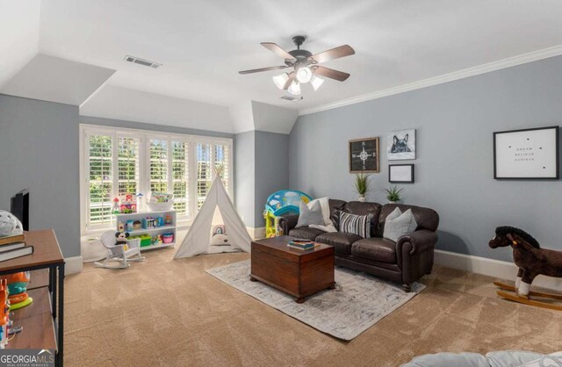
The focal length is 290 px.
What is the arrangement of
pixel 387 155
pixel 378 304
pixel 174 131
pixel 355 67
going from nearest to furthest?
1. pixel 378 304
2. pixel 355 67
3. pixel 387 155
4. pixel 174 131

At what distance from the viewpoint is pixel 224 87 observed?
4750 mm

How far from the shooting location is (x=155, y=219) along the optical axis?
5.40 meters

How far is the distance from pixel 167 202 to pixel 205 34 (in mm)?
3409

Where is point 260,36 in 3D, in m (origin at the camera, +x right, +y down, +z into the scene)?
(-0.22, -1.55, 3.02)

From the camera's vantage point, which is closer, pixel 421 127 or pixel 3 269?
pixel 3 269

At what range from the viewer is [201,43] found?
3184 millimetres

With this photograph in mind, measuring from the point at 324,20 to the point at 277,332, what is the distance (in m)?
2.92

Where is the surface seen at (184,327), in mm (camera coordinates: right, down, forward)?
(-879, 1320, 2621)

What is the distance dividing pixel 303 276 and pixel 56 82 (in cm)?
397

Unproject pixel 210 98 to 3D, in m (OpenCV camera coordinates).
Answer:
(-1.35, -1.62, 5.46)

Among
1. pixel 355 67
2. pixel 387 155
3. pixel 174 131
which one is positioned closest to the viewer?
pixel 355 67

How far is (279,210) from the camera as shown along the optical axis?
576cm

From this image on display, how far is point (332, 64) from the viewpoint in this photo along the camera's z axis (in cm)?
379

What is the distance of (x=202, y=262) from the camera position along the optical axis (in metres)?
4.60

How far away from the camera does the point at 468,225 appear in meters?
4.08

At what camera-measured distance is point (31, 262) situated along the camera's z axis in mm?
1255

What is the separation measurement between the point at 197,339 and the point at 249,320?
0.52m

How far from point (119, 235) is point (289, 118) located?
403 cm

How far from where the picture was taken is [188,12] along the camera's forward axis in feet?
8.49

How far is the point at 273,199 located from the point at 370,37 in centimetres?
367

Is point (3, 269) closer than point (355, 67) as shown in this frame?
Yes

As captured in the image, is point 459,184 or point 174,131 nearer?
point 459,184
